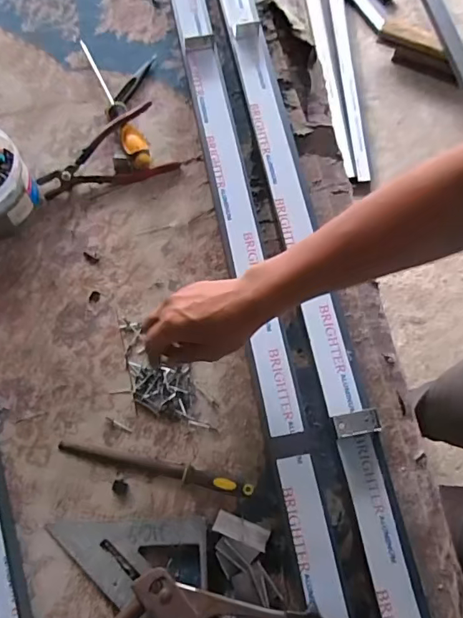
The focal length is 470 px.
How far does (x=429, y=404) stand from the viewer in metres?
0.786

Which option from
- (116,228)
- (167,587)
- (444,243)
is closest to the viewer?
(444,243)

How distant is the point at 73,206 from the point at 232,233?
22.8cm

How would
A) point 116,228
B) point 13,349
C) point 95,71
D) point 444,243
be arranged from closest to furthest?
point 444,243 → point 13,349 → point 116,228 → point 95,71

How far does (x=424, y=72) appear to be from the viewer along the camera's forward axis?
69.50 inches

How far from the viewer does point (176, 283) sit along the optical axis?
2.031ft

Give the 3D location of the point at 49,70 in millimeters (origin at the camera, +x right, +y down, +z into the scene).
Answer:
(-282, -365, 740)

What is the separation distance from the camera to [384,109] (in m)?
1.715

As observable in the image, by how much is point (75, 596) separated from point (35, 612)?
0.145ft

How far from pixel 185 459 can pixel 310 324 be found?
217 millimetres

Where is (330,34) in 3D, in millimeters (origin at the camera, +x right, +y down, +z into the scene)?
(349, -981, 1795)

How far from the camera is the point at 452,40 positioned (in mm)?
1736

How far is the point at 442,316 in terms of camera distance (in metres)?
1.423

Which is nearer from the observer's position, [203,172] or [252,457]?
[252,457]

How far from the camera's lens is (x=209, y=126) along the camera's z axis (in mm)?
673

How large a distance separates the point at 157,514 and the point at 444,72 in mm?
1815

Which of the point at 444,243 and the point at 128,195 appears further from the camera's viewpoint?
the point at 128,195

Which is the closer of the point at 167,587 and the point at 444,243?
the point at 444,243

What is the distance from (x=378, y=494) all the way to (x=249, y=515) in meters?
0.143

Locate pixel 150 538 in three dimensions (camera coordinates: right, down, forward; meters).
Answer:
(-0.090, 0.254, 0.504)

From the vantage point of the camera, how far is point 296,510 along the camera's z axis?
50.2 centimetres

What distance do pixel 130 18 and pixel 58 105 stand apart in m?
0.192

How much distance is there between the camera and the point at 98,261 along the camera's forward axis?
0.627m
